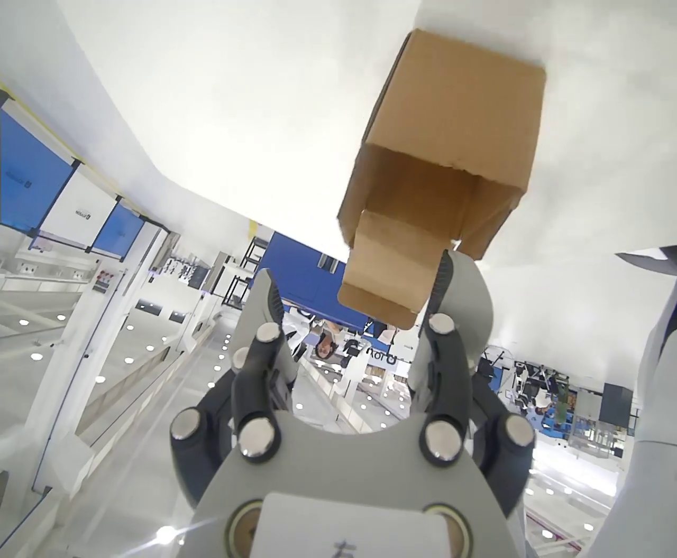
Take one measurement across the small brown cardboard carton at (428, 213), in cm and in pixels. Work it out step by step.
Physical size ≈ 21.1 cm
Edge pixels: (393, 325), (481, 47)
Size in the image = √((481 − 393)² + (325 − 47)²) = 292 px
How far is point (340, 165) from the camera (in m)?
0.27
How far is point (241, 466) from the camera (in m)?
0.05
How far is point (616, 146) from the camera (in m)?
0.15
